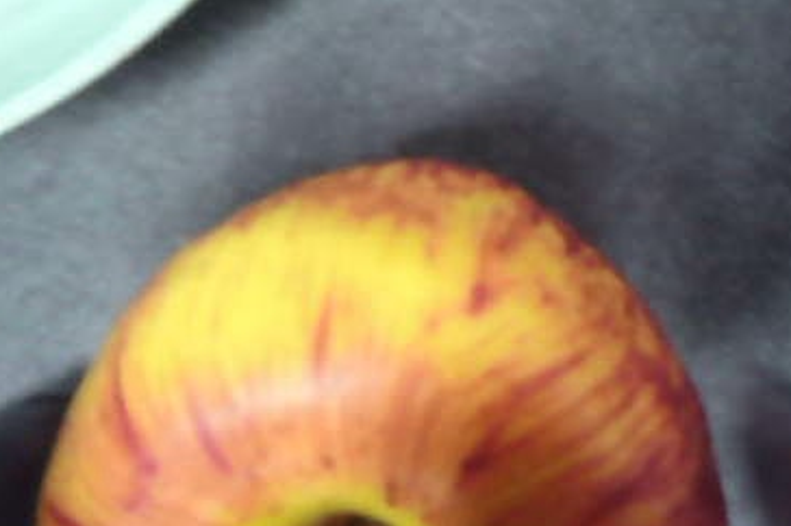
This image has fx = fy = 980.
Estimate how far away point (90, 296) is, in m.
0.149
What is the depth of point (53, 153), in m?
0.147
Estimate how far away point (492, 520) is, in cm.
8.3
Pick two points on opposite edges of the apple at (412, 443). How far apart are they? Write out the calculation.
Actual size: about 6.2 cm
Endpoints: (57, 443), (709, 443)
Apparent size = 709 - 57 = 652 px
